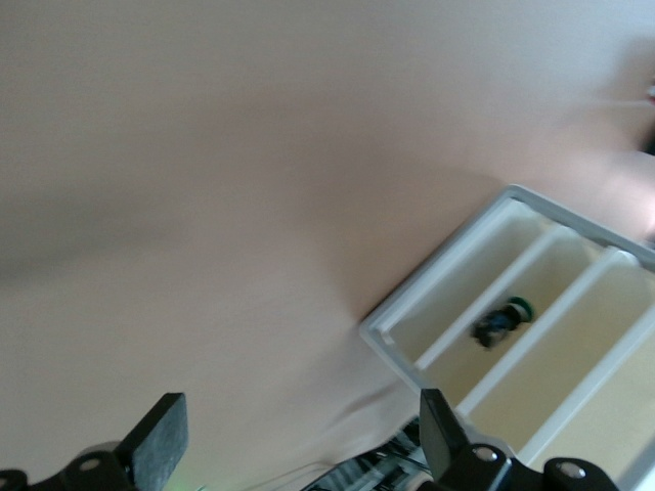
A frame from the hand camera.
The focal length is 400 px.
* **the green-capped button at <498, 318> ahead of fingertips along the gripper's pointing direction:** 13.1 inches
* **the green-capped button at <498, 318> L/R of the jaws:** right
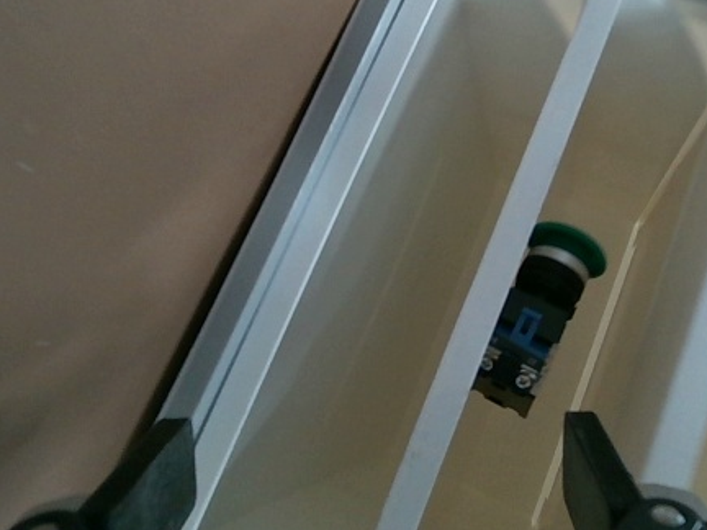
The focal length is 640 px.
* **the green button at <540, 314> ahead of fingertips along the gripper's pointing direction:** 4.1 inches
* **the green button at <540, 314> L/R of the jaws:** right
